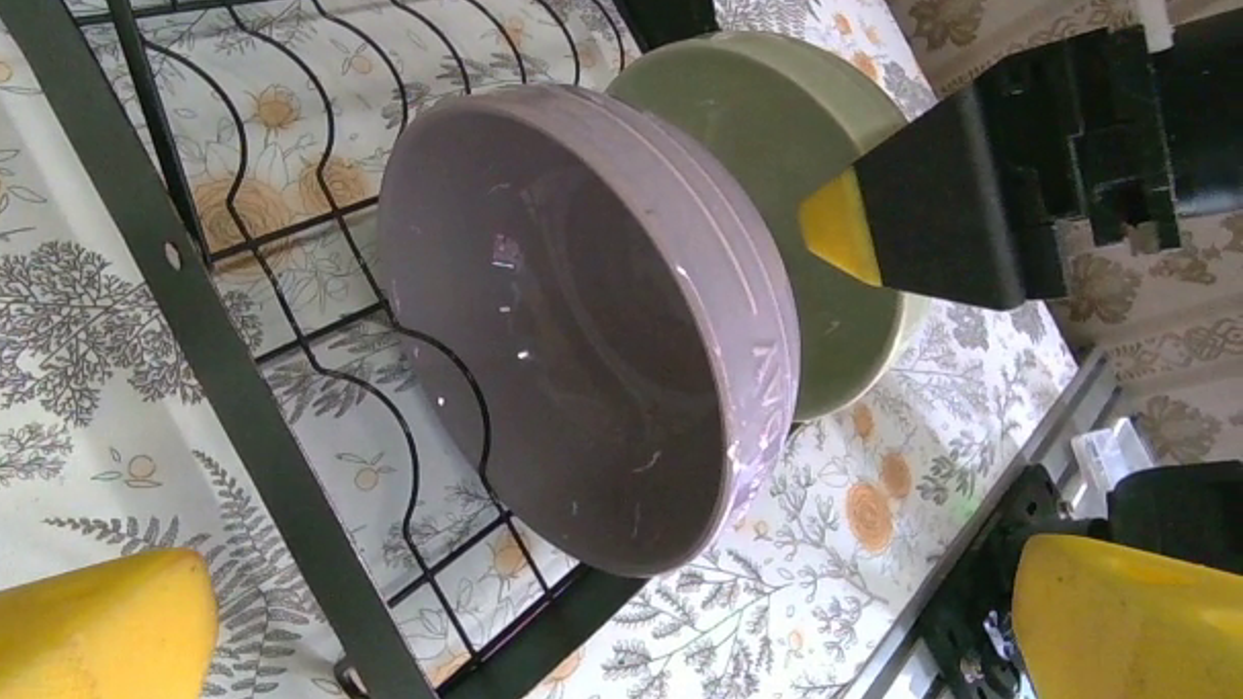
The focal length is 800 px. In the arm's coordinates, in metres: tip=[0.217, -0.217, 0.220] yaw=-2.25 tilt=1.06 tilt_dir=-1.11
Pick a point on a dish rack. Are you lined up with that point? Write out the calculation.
Dish rack: pixel (80, 48)
Where the gripper would land if lowered vertically: (217, 649)
Gap right in the image ~ -0.078 m
Gap up in the image ~ 0.143 m
Image right, in the arm's axes = (cos(yaw), sin(yaw)) = (cos(-2.25), sin(-2.25)) = (-0.628, -0.778)
Image up, in the arm's axes = (-sin(yaw), cos(yaw)) = (0.778, -0.628)
Move = gap right * image right + gap up * image up = -0.078 * (-0.628, -0.778) + 0.143 * (0.778, -0.628) = (0.160, -0.029) m
New position = tip + move = (0.217, -0.217) + (0.160, -0.029) = (0.377, -0.246) m
Length of the move = sqrt(0.160**2 + (-0.029)**2) = 0.163 m
Lined up (within 0.02 m)? 0.163 >= 0.02, so no
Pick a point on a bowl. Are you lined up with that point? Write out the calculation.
Bowl: pixel (568, 242)
Where the gripper would land if lowered vertically: (217, 649)
Gap right in the image ~ 0.073 m
Gap up in the image ~ 0.127 m
Image right, in the arm's axes = (cos(yaw), sin(yaw)) = (cos(-2.25), sin(-2.25)) = (-0.628, -0.778)
Image up, in the arm's axes = (-sin(yaw), cos(yaw)) = (0.778, -0.628)
Move = gap right * image right + gap up * image up = 0.073 * (-0.628, -0.778) + 0.127 * (0.778, -0.628) = (0.053, -0.137) m
New position = tip + move = (0.217, -0.217) + (0.053, -0.137) = (0.270, -0.354) m
Length of the move = sqrt(0.053**2 + (-0.137)**2) = 0.147 m
Lined up (within 0.02 m)? 0.147 >= 0.02, so no
